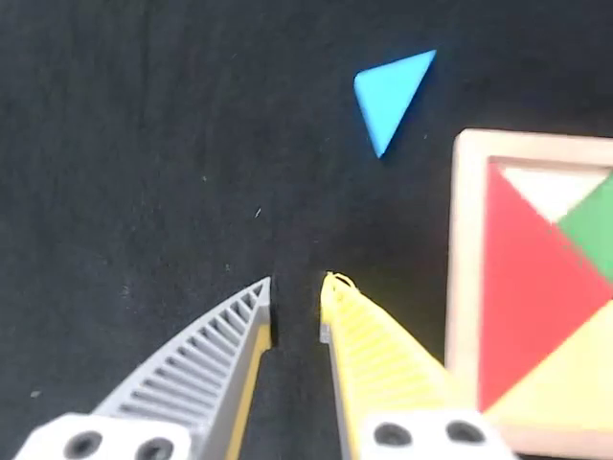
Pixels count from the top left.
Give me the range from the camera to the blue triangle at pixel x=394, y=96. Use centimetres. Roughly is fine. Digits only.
18
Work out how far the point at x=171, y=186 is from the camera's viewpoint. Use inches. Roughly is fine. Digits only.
7
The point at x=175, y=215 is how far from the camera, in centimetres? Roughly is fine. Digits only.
19
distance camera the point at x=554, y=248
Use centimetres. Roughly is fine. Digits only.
17
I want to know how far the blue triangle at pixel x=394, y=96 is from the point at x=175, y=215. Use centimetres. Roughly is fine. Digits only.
10
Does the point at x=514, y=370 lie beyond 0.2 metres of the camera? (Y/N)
N.
